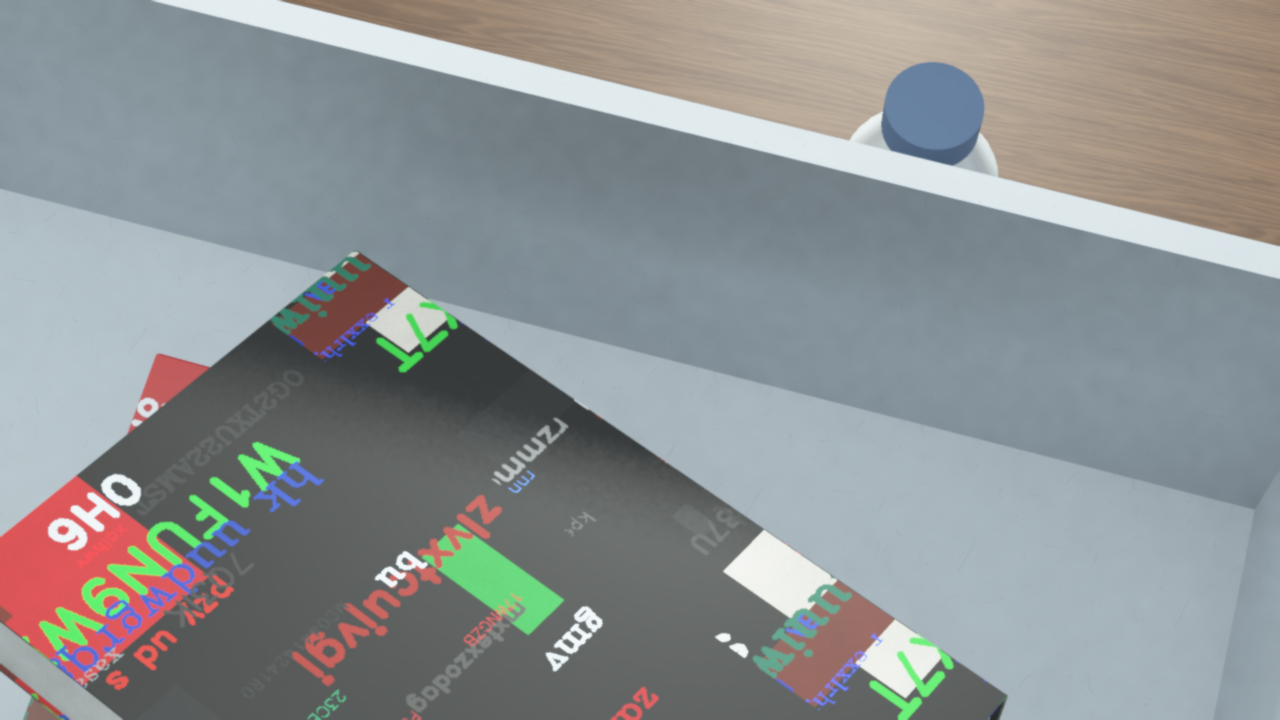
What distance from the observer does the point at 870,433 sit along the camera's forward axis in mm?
923

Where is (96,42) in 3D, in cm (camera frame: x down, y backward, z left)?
(-9.8, -83.2, 16.8)

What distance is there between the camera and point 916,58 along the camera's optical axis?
1.979 m

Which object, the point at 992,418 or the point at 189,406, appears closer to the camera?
the point at 189,406

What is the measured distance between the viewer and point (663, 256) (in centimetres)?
85.9

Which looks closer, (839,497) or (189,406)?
(189,406)

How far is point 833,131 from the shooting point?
6.412ft

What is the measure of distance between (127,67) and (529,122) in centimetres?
13.5

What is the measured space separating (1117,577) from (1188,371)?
10.0 cm

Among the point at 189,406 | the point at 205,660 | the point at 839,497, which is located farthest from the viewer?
the point at 839,497

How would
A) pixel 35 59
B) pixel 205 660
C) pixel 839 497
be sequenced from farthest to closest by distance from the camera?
1. pixel 839 497
2. pixel 35 59
3. pixel 205 660

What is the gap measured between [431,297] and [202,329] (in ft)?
0.263

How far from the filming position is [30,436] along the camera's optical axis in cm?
92.1

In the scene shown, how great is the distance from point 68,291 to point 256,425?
19.3 cm

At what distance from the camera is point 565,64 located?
6.480 ft

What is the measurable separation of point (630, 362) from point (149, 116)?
185 millimetres

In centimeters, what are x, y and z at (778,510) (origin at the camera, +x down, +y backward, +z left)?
(5.1, -91.1, -4.7)

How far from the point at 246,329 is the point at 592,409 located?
0.407 ft

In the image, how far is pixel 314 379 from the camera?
78.9cm

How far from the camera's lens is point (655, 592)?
752 mm

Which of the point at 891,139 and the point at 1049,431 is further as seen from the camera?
the point at 1049,431

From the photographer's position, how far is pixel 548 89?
785 millimetres

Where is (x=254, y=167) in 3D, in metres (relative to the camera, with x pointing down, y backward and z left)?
(-0.063, -0.883, 0.126)
